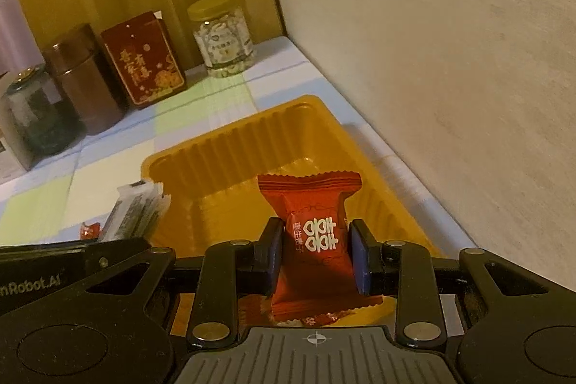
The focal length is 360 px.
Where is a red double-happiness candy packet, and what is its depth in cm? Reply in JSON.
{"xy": [315, 283], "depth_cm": 12.4}
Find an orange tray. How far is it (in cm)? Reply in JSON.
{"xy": [208, 174], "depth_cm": 39.5}
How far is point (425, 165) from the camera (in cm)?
34.0
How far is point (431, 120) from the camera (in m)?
0.30
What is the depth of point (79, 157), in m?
0.55
